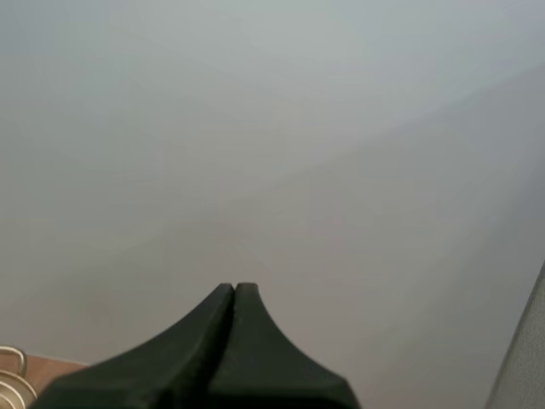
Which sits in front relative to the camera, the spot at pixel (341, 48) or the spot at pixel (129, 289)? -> spot at pixel (341, 48)
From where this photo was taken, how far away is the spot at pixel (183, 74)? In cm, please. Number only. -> 40.6
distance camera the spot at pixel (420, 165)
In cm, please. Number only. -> 43.5
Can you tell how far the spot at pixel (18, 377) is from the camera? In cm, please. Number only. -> 34.5
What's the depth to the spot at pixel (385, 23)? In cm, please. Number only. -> 39.8
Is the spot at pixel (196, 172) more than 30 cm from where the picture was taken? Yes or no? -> Yes
